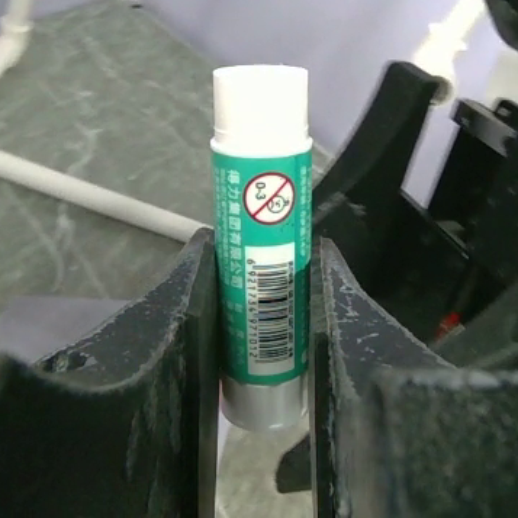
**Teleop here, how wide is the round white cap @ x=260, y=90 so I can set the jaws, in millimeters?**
About 18 millimeters across.

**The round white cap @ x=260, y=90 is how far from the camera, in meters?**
0.119 meters or so.

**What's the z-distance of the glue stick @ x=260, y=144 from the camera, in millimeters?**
120 millimeters.

